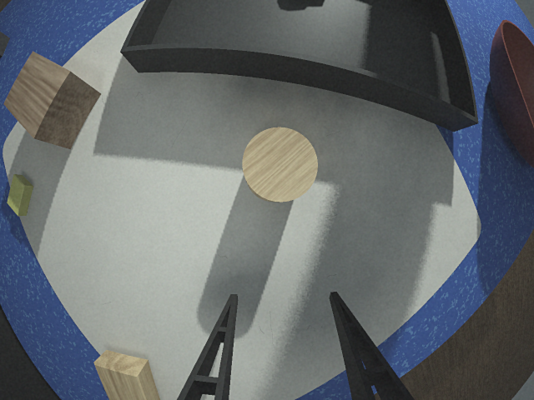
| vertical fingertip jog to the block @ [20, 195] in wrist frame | up: 5.3 cm |
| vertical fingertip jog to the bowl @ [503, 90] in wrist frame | up: 14.0 cm |
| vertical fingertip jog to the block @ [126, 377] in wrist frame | down: 6.4 cm |
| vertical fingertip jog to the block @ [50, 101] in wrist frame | up: 11.5 cm |
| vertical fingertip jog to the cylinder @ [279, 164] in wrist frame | up: 6.9 cm |
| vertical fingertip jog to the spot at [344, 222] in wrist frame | up: 2.7 cm |
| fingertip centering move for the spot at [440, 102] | right: 10.6 cm and up: 10.9 cm |
